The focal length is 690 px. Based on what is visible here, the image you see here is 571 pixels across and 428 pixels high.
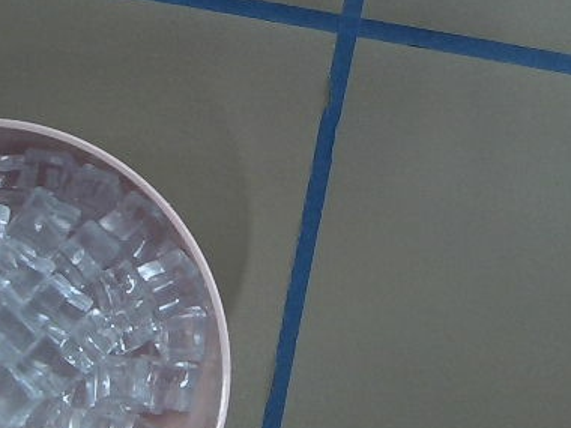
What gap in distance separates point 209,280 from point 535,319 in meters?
0.20

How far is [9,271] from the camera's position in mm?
318

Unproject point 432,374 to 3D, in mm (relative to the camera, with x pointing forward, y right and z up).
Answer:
(389, 78, -86)

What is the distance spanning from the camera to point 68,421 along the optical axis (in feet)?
1.08

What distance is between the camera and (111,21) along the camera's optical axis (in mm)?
361

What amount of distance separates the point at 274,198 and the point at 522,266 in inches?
5.37

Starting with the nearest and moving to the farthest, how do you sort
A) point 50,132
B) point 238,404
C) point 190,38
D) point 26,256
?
point 50,132 → point 26,256 → point 190,38 → point 238,404

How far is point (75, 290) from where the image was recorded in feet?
1.05

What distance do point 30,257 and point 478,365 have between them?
0.787 ft

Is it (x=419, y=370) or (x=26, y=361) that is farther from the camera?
(x=419, y=370)

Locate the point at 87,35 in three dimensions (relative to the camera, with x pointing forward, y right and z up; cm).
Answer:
(36.1, -10.6, 9.6)

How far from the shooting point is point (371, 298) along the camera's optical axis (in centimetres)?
38.3

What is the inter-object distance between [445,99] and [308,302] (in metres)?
0.13

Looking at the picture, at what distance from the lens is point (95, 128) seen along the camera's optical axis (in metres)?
0.37

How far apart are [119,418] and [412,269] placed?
0.17 m

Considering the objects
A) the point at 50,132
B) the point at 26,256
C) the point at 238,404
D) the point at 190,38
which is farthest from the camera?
the point at 238,404

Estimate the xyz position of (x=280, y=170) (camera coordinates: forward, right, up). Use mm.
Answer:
(373, -3, 23)

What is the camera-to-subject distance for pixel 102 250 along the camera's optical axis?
12.56 inches

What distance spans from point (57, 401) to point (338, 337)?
0.488 feet

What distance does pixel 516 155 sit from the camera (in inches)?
14.86

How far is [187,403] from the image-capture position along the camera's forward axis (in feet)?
1.10

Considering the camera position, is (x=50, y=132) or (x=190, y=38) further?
(x=190, y=38)

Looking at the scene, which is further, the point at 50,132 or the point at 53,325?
the point at 53,325
